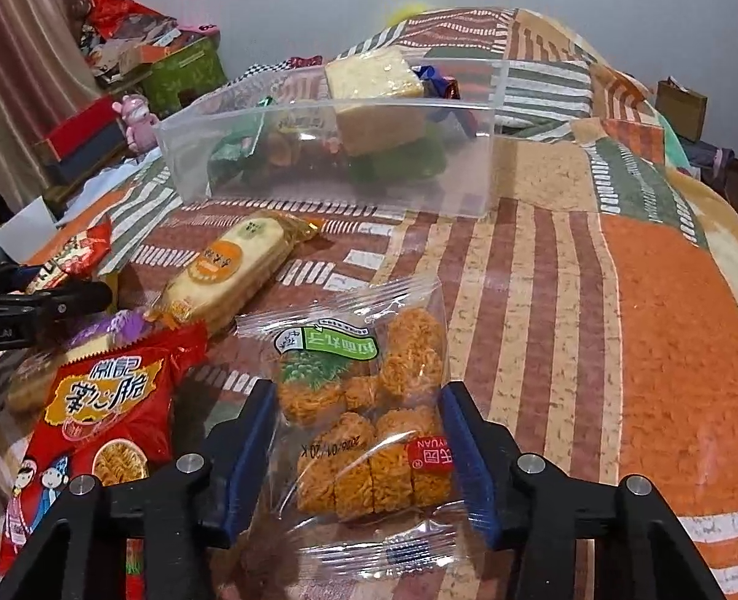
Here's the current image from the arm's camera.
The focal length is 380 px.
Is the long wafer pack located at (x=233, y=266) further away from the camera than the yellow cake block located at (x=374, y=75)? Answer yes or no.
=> no
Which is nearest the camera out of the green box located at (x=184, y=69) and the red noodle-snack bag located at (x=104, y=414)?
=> The red noodle-snack bag is in front.
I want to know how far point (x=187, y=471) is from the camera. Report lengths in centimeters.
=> Close to 7.0 cm.
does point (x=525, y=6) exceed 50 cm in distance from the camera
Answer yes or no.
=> yes
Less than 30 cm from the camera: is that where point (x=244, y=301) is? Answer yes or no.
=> yes
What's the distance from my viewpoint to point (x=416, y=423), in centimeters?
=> 11.2 cm or so.
